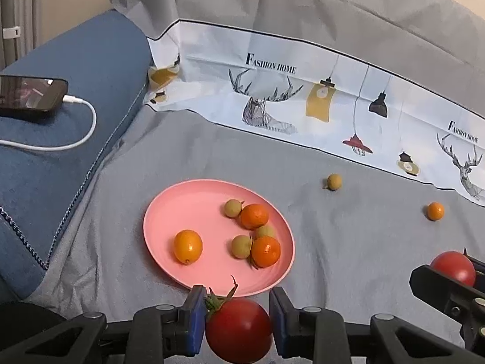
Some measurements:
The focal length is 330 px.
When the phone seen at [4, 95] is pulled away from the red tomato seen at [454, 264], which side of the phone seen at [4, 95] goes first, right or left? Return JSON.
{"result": "left"}

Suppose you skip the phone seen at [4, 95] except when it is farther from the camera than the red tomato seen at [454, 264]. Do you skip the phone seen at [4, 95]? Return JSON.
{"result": "no"}

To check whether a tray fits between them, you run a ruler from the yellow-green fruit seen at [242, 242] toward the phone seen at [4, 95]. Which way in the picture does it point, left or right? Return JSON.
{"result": "left"}

